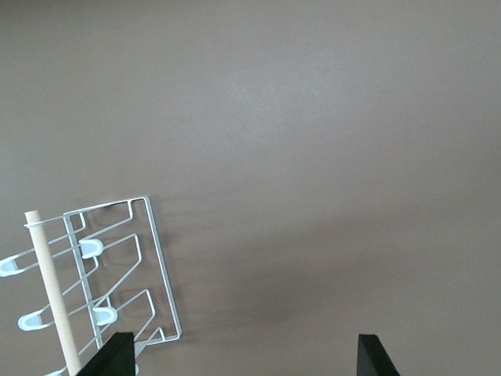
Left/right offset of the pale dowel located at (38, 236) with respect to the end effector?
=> Maybe 9.6 inches left.
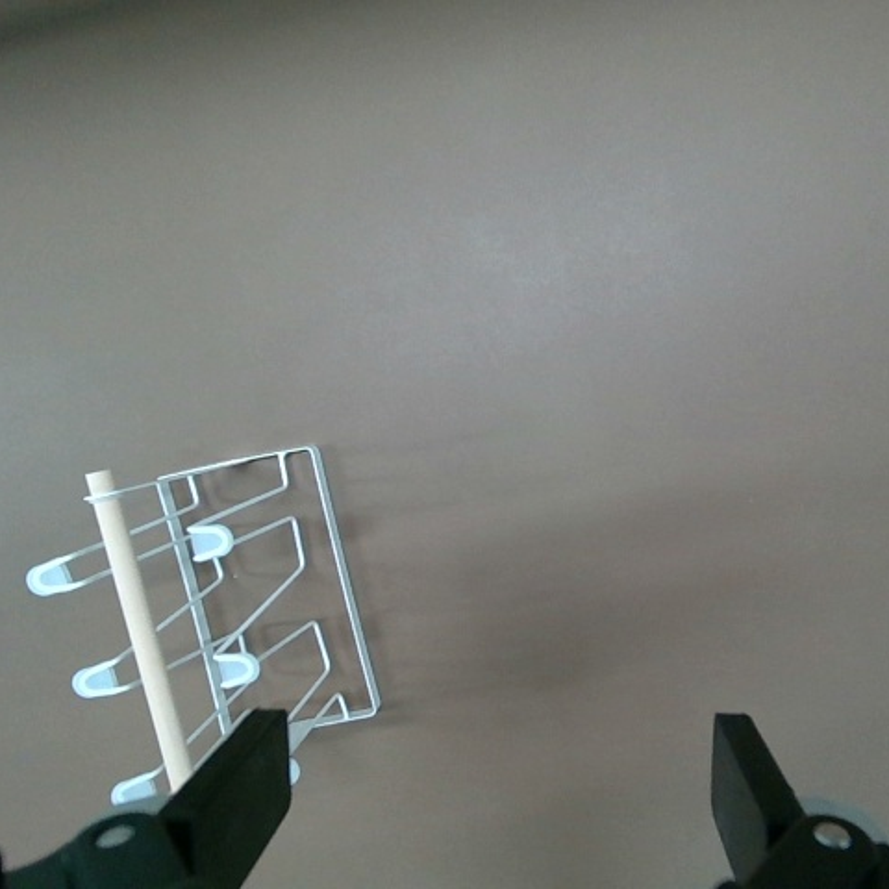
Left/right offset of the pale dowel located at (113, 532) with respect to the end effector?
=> Maybe 9.5 inches left.
